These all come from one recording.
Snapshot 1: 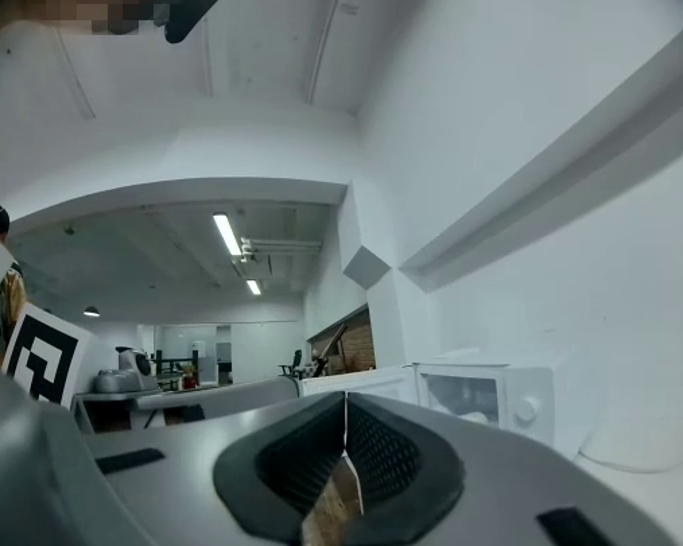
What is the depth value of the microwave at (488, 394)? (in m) 0.55 m
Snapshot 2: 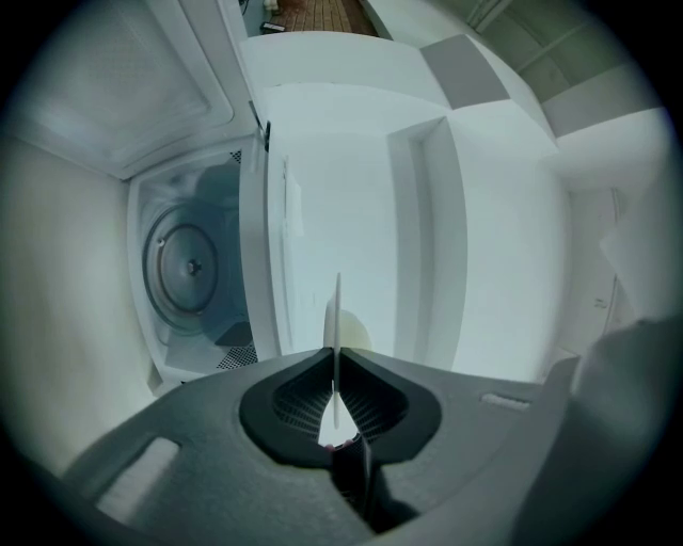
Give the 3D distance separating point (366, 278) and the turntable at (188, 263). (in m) 0.48 m
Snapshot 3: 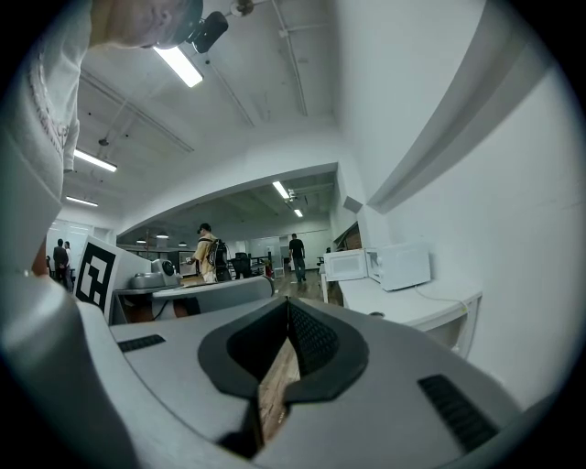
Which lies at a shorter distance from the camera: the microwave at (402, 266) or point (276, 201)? The microwave at (402, 266)
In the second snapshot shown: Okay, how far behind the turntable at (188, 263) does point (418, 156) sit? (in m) 0.26 m
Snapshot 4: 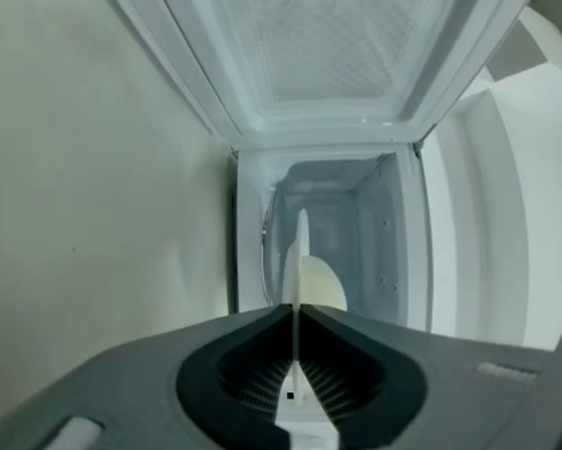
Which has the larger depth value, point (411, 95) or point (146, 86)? Point (411, 95)
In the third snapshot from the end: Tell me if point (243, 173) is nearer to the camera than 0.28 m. Yes
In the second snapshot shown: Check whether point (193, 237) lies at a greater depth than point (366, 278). No
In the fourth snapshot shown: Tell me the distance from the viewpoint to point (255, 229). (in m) 0.25 m
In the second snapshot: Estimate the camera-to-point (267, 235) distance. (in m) 0.15 m
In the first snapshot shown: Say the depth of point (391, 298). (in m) 1.08 m
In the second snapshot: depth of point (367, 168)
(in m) 0.49 m
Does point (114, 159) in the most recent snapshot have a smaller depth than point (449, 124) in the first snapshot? Yes
